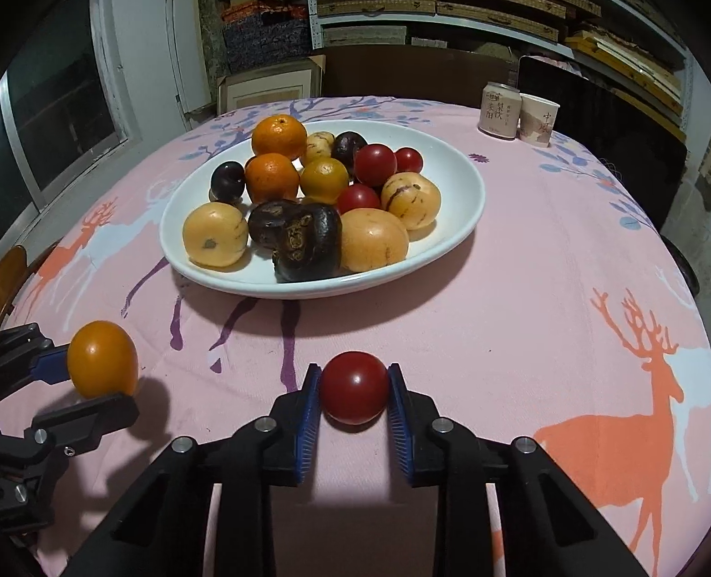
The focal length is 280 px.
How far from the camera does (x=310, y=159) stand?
8.84 inches

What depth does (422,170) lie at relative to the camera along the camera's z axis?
23.9 cm

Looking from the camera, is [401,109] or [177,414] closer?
[177,414]

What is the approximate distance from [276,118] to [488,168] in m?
0.232

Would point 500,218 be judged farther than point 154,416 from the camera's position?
Yes

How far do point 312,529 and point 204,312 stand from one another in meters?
0.138

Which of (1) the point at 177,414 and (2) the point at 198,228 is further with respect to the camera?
(2) the point at 198,228

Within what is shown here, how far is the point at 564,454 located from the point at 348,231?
162 millimetres

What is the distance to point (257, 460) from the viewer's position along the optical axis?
60 mm

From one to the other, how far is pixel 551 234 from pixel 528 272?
0.065 m

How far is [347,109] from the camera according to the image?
44.7cm

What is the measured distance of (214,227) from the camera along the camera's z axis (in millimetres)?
146

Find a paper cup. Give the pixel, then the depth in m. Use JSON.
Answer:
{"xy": [537, 119], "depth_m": 0.312}

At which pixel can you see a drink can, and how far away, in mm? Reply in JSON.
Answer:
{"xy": [499, 112], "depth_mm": 325}

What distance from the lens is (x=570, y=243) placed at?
0.187 metres

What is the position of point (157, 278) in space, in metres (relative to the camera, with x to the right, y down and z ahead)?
(-0.158, -0.010, 0.184)

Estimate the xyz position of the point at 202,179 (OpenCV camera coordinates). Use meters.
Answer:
(-0.147, -0.107, 0.227)

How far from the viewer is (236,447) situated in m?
0.064

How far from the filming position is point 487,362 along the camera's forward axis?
0.425 ft

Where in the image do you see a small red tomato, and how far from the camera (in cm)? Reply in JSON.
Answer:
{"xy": [353, 386], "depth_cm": 10.3}
